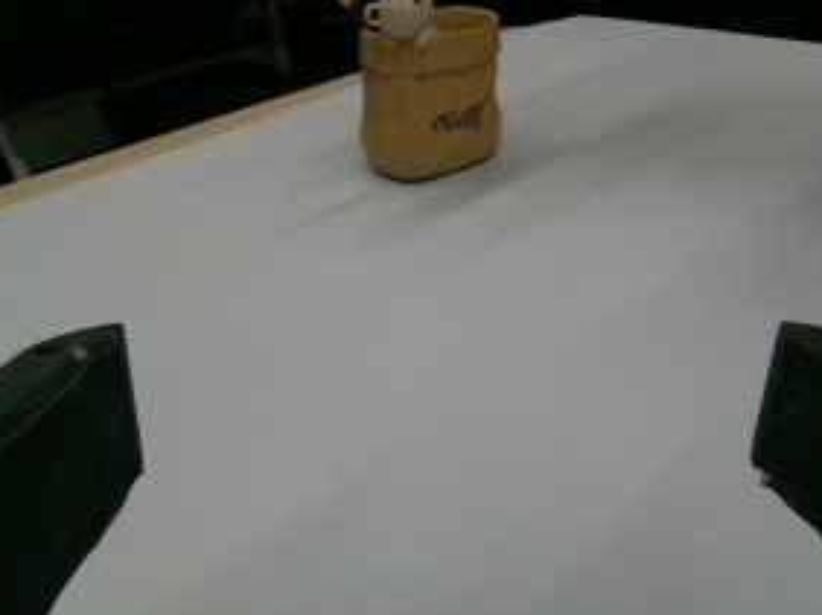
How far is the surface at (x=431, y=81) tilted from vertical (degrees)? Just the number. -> 4
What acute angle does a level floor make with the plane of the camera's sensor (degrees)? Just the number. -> 56
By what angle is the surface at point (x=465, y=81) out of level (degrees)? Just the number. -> 90
